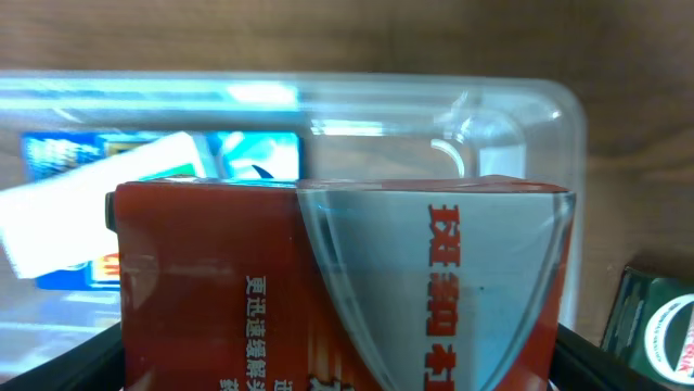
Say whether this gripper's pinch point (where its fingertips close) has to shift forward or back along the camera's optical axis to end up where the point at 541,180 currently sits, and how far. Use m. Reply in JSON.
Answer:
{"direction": "forward", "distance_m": 0.062}

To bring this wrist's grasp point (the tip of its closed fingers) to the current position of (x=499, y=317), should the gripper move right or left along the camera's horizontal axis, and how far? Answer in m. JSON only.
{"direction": "right", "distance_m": 0.029}

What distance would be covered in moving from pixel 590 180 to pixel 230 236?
25.6 cm

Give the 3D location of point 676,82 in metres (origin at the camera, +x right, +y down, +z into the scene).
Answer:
(0.219, -0.074, 0.230)

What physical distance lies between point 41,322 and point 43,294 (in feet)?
0.079

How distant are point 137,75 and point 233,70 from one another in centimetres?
6.9

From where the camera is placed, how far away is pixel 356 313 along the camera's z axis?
0.064 meters

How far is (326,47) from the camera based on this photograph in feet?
0.780

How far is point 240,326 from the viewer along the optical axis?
0.211 ft

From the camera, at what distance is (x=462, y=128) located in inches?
9.29

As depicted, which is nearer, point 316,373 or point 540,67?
point 316,373

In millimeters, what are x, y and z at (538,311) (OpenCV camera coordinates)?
(37, 22, 66)

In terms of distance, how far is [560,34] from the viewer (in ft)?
0.759

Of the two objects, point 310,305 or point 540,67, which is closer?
point 310,305

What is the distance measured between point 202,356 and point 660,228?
11.63 inches

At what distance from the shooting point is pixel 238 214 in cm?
6.3

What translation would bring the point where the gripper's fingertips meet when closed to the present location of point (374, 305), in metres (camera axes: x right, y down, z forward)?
(0.006, -0.015, -0.031)

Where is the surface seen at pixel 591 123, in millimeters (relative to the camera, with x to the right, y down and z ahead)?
(166, -47, 234)

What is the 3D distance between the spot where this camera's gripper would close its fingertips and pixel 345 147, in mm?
160

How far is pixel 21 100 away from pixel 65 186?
0.118m

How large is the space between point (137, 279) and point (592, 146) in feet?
0.890

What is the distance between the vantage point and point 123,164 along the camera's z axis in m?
0.186

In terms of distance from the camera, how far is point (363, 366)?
0.215 feet

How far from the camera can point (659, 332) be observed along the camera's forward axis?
21.0 cm

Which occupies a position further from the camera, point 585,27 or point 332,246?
point 585,27
